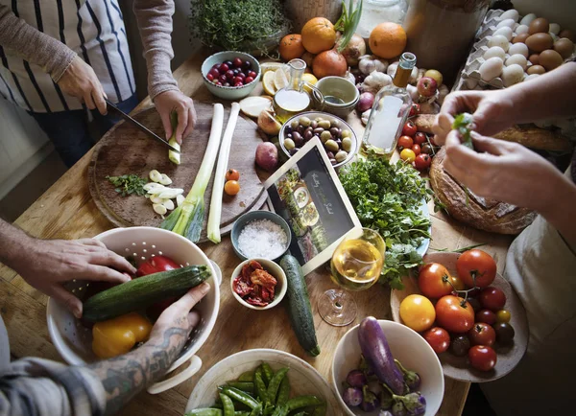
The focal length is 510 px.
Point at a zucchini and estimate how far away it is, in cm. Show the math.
Pixel: (143, 292)
Endpoints: (83, 312), (209, 270)
Apparent size = √((209 - 83)² + (312 - 270)²) = 133 px
Real size ≈ 19.7 cm
Depth = focal length · real size / apparent size = 510 · 19.7 / 133 = 75.5 cm
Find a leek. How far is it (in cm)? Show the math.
Pixel: (221, 175)
Endpoints: (210, 240), (233, 103)
Apparent size = √((233 - 210)² + (240 - 103)²) = 139 px
Real size ≈ 27.3 cm
Depth = focal length · real size / apparent size = 510 · 27.3 / 139 = 100.2 cm
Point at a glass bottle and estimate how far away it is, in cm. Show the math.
Pixel: (389, 112)
Endpoints: (373, 155), (410, 53)
Apparent size = √((410 - 373)² + (155 - 53)²) = 109 px
Real size ≈ 23.5 cm
Depth = focal length · real size / apparent size = 510 · 23.5 / 109 = 110.0 cm
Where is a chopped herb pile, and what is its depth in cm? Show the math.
Pixel: (390, 211)
Endpoints: (372, 159), (402, 286)
Apparent size = √((402 - 372)² + (286 - 159)²) = 130 px
Real size ≈ 24.0 cm
Depth = focal length · real size / apparent size = 510 · 24.0 / 130 = 94.2 cm
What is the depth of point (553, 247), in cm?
82.4
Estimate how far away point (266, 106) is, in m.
1.17
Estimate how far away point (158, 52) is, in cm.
108.9
